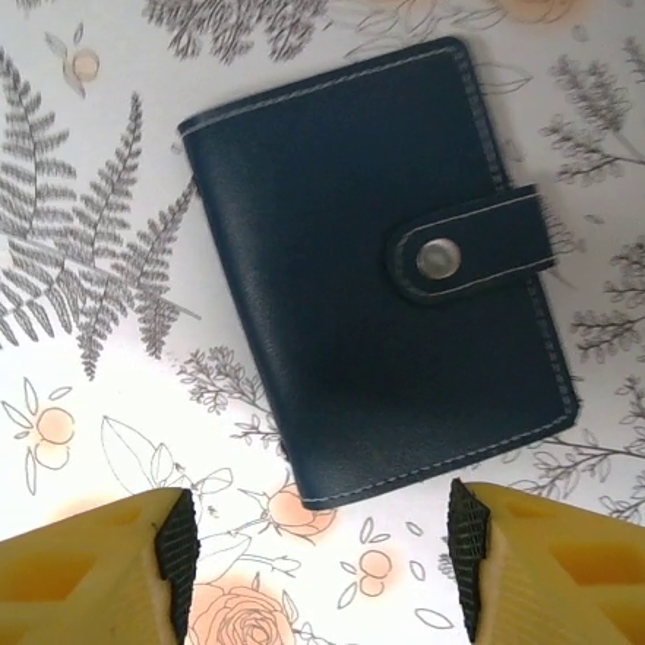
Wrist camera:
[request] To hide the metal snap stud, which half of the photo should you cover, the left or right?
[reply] right
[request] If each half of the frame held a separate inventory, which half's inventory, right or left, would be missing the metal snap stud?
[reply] left
